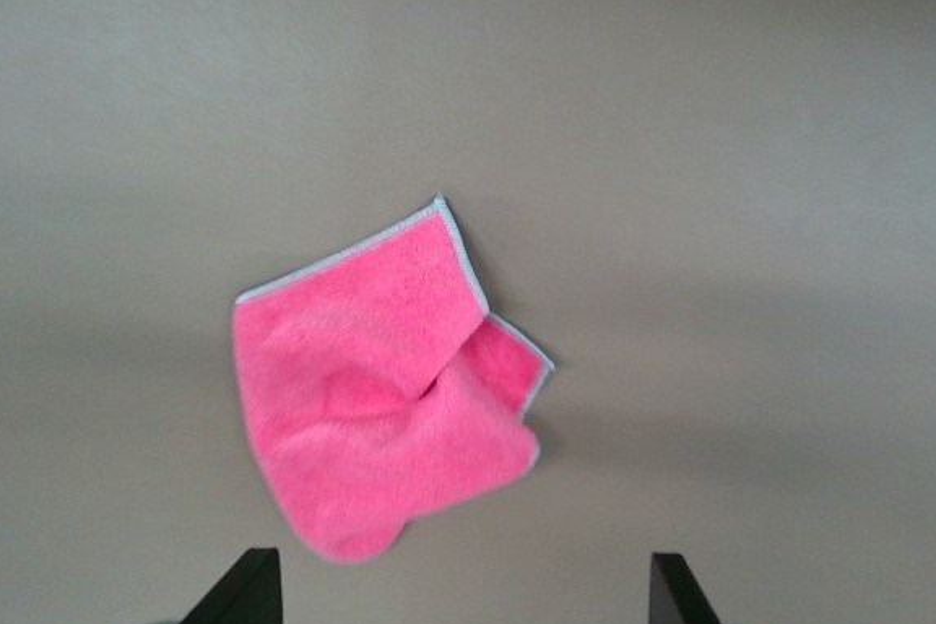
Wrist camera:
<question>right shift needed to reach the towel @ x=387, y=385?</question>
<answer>Nope</answer>
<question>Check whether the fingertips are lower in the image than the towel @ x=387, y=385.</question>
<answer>Yep</answer>
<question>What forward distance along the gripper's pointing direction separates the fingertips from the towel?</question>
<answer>About 22.7 cm</answer>
